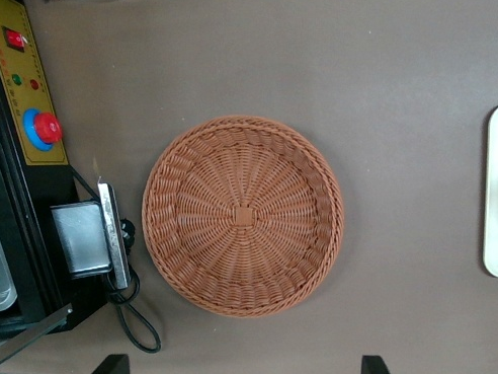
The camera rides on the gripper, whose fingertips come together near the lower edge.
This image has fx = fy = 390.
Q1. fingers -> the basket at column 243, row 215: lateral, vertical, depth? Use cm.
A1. left 3.8, up 0.8, forward 44.7

